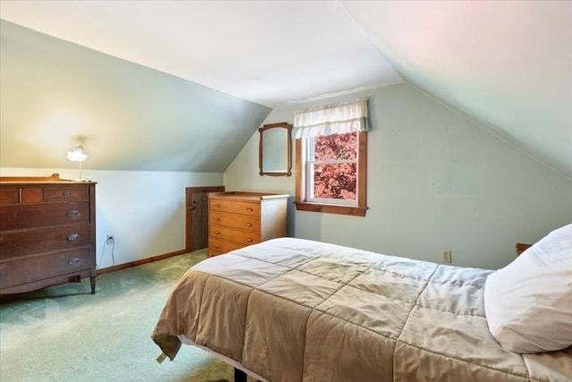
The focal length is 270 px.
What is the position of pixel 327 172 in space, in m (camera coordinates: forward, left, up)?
(3.59, -0.55, 0.25)

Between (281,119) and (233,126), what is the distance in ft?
2.27

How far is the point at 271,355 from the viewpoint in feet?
3.79

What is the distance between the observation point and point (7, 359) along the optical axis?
68.9 inches

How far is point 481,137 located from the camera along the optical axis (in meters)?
2.51

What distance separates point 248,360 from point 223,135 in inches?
126

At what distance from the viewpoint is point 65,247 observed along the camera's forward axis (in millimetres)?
2594

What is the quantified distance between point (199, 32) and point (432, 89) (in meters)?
1.96

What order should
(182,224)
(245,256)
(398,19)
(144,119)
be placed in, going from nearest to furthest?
(398,19) → (245,256) → (144,119) → (182,224)

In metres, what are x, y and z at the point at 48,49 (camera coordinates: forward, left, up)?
(2.00, 1.74, 1.04)

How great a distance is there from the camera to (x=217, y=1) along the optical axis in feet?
5.03

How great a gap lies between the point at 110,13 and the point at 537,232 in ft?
11.7

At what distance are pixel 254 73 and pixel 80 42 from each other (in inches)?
53.7

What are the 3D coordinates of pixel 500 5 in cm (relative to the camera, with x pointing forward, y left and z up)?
(79, -62, 54)

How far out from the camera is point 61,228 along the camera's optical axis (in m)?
2.56

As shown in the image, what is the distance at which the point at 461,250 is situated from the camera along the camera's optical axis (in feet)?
8.70

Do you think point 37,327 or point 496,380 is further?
point 37,327

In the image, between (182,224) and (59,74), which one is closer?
(59,74)

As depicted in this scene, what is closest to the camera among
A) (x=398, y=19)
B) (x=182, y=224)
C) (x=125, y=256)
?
(x=398, y=19)

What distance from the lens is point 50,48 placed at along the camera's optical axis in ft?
6.55

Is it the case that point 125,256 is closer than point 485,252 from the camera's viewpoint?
No

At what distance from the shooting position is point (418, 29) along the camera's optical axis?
1.36m

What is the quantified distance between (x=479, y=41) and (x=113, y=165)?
12.1 feet
